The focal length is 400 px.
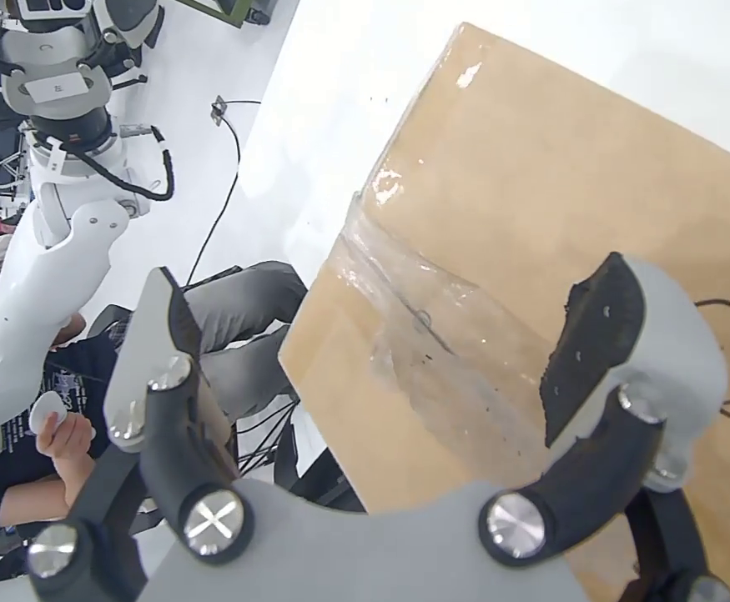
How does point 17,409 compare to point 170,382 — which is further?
point 17,409

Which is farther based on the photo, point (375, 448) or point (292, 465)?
point (292, 465)

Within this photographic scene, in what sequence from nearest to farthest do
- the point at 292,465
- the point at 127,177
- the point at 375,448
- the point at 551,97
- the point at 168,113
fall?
the point at 551,97 → the point at 375,448 → the point at 127,177 → the point at 292,465 → the point at 168,113

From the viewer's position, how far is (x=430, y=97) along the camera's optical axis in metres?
0.17

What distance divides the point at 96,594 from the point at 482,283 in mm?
143

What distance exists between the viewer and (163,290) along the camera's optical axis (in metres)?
0.11

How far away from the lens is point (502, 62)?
144 millimetres

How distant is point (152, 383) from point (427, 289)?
0.12 meters

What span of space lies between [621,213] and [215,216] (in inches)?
76.98

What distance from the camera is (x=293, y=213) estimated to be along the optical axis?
522 mm

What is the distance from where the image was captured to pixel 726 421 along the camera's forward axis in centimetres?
11.3

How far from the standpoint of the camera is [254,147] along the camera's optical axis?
1.873 feet

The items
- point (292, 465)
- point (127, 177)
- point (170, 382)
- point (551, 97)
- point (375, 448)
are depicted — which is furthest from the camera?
point (292, 465)

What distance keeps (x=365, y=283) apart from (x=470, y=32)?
5.05 inches

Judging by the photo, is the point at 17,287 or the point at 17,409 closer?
the point at 17,287

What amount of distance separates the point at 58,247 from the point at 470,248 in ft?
1.35

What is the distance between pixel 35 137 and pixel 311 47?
1.023 ft

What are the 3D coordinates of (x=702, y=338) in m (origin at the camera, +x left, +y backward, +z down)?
(-0.063, -0.070, 0.008)

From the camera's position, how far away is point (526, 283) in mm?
150

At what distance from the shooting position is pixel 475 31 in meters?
0.15

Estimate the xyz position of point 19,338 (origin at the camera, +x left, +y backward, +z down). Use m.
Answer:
(0.391, -0.455, 0.044)

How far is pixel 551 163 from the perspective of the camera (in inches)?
5.38

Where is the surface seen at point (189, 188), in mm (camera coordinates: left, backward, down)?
(920, -2038, -578)
